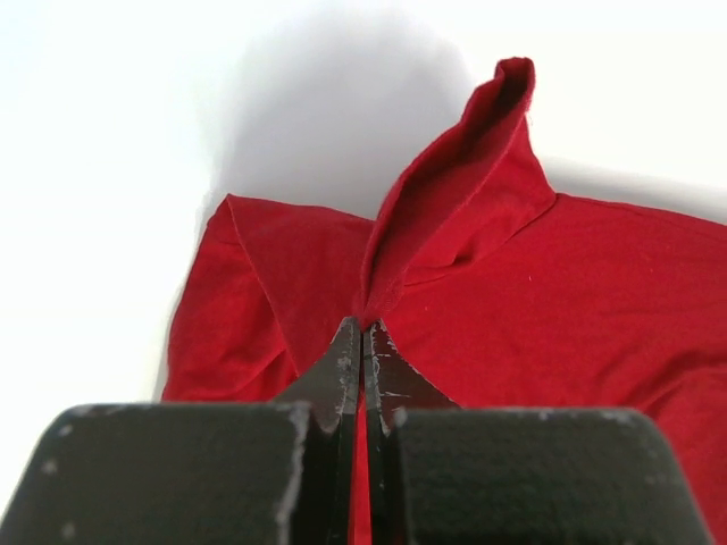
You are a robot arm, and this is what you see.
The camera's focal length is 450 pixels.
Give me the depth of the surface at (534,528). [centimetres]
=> About 2.7 cm
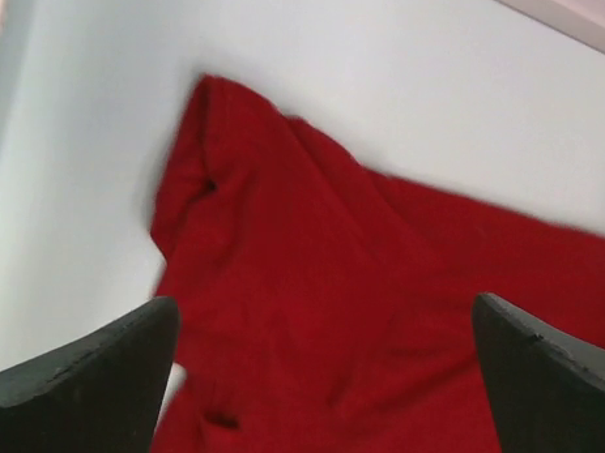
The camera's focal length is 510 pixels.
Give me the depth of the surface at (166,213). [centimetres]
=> About 35.2 cm
